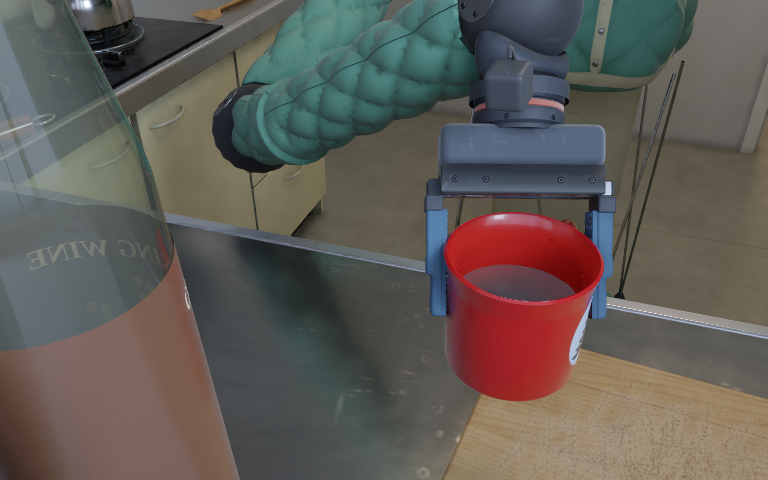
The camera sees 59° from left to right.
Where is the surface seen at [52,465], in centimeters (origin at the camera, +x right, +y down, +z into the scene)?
(-7.4, 5.1, 15.2)

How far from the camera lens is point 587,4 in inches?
40.82

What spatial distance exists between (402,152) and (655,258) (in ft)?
3.63

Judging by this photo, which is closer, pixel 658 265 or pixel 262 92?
pixel 262 92

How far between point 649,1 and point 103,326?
106.3 centimetres

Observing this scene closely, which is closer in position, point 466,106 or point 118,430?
point 118,430

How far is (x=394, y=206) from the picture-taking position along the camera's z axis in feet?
8.07

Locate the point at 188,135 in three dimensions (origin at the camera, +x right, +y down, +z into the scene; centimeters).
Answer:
(-43.6, -23.3, 151.7)

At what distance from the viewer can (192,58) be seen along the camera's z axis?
4.745 feet

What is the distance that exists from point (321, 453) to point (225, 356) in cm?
15.7

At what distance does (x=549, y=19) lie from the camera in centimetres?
44.9

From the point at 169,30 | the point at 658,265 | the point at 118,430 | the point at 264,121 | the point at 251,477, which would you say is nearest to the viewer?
the point at 118,430

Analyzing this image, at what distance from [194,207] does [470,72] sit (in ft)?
3.93

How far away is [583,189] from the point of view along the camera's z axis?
45.8cm

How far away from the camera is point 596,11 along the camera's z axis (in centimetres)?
104.0

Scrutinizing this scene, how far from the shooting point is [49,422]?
0.15 m

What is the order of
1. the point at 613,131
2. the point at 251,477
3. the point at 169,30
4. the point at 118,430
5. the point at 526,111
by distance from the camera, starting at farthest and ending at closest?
the point at 169,30, the point at 613,131, the point at 251,477, the point at 526,111, the point at 118,430

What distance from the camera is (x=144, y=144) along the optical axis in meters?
1.38

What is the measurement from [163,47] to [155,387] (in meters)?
1.42

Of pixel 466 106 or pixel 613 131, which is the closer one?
pixel 613 131

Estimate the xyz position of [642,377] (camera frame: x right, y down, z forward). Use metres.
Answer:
(0.232, 0.123, 0.611)

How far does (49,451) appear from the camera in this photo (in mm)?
150

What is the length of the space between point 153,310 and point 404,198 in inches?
93.13
